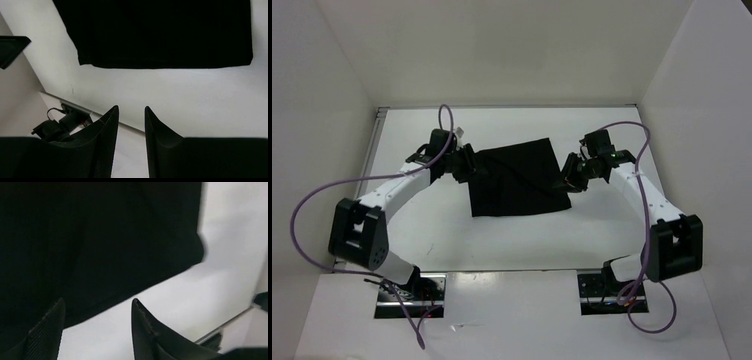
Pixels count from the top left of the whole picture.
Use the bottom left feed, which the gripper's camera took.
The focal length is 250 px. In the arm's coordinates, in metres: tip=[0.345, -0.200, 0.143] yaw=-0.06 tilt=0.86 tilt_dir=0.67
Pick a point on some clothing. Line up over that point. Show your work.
Clothing: at (74, 215)
Going straight down, the gripper lands at: (20, 260)
Error right in the picture: about 0.058 m
Error up in the picture: about 0.037 m
Picture right, in the arm's axes = (cos(yaw), sin(yaw)) = (cos(-0.06), sin(-0.06)) = (0.998, -0.060)
Picture up, in the arm's axes = (-sin(yaw), cos(yaw)) = (0.060, 0.998)
Move = error right * picture right + error up * picture up = 0.058 * (0.998, -0.060) + 0.037 * (0.060, 0.998) = (0.060, 0.033) m
Goal = tip + move = (0.345, -0.200) + (0.060, 0.033) = (0.405, -0.167) m
Distance to move = sqrt(0.060^2 + 0.033^2) = 0.068 m
Lined up to begin with (within 0.02 m)? 0.068 >= 0.02, so no
